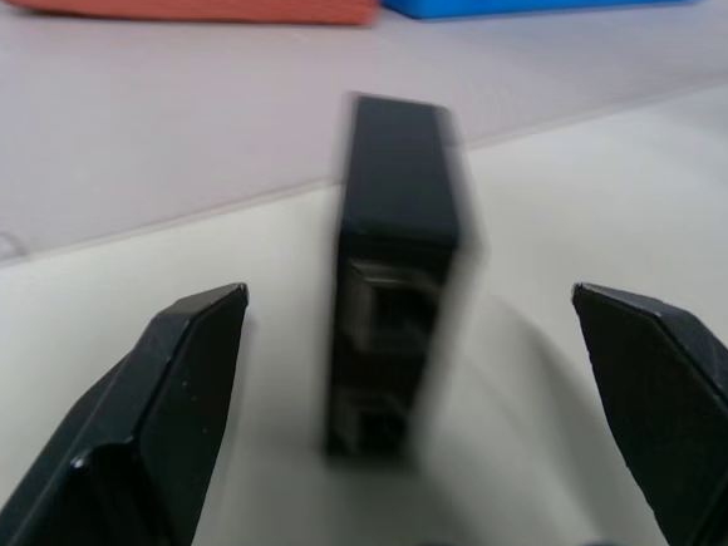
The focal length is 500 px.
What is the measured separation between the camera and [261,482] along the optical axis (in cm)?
9.1

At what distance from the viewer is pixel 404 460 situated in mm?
96

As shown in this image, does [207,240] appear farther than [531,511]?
Yes

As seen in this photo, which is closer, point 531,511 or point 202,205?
point 531,511

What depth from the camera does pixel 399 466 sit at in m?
0.095

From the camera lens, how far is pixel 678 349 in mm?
69

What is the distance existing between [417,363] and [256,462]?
0.038 metres

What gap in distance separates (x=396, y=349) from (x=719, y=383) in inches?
1.73

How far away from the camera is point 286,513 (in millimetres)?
87

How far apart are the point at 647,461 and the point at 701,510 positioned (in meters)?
0.012

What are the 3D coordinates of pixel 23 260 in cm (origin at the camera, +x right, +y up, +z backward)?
(-9.3, 0.3, -13.6)

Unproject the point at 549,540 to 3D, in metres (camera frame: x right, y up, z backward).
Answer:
(0.033, -0.047, -0.086)

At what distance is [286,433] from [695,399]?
69 millimetres

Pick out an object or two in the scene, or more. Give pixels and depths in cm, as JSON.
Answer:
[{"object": "small black box", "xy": [397, 270], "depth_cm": 7.0}]

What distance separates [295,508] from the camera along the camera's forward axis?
87 mm

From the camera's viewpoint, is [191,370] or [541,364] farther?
[541,364]

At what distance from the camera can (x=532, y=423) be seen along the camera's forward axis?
0.102m

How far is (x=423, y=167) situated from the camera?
0.267 ft
